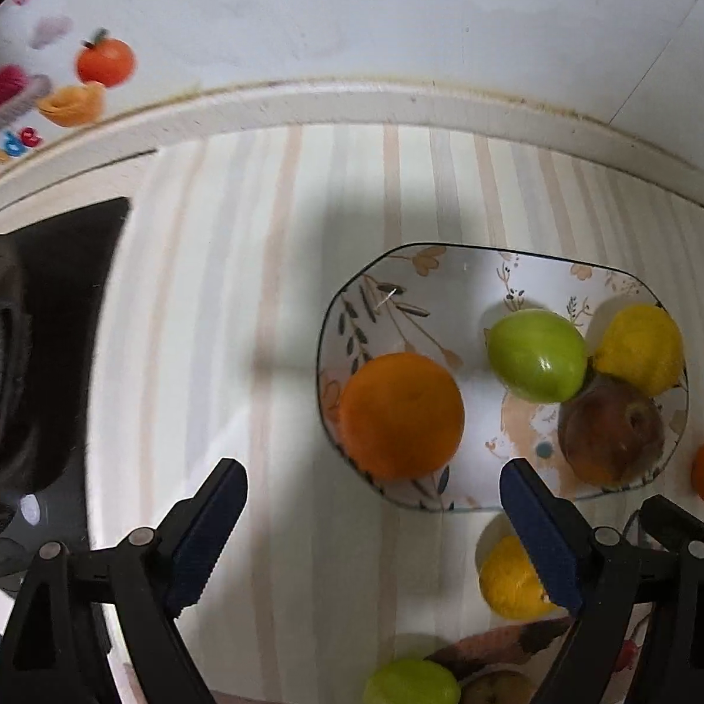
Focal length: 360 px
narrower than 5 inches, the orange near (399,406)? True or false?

true

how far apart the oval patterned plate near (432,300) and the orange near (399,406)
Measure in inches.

3.6 inches

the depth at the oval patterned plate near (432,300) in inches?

8.8 inches

